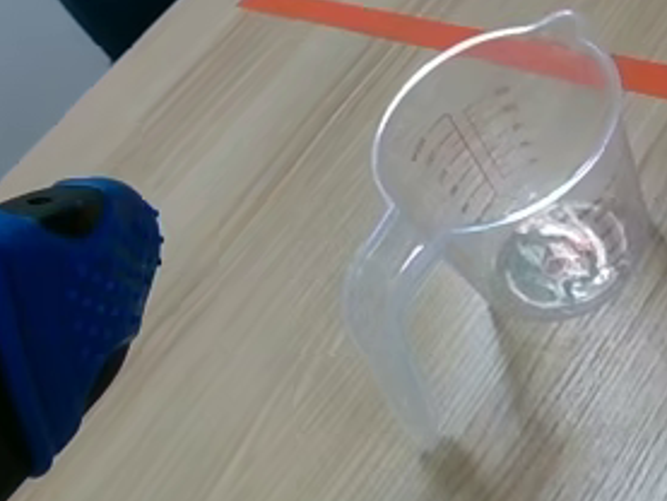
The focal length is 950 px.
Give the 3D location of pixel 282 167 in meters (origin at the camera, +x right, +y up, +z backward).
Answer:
(-0.026, 0.045, -0.509)

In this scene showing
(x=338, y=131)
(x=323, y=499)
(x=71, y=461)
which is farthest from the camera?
(x=338, y=131)

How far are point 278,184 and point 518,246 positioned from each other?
0.214 metres

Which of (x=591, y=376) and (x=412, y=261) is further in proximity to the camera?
(x=591, y=376)

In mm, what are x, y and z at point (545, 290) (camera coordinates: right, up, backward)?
(78, -15, -346)

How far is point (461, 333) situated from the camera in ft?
1.275

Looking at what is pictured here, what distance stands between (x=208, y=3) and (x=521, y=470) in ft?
1.408

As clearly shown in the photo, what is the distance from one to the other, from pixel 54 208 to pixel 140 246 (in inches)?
0.51

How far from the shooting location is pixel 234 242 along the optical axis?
49.2cm

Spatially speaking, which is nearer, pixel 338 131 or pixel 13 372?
pixel 13 372

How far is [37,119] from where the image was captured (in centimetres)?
159.9

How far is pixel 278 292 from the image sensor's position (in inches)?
17.90

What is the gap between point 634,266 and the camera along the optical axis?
0.356m

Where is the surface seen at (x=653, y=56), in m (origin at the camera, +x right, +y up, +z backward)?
(0.151, 0.091, -0.428)

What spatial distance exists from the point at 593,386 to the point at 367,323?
88mm

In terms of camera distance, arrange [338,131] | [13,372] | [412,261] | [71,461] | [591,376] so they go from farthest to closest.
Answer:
1. [338,131]
2. [71,461]
3. [591,376]
4. [412,261]
5. [13,372]

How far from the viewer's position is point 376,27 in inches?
21.49

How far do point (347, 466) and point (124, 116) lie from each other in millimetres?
320

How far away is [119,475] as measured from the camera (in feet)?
1.427

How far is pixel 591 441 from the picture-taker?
0.333m

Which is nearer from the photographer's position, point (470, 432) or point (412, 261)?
point (412, 261)

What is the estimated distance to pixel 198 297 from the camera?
480 millimetres

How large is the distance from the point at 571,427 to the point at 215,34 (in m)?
0.387
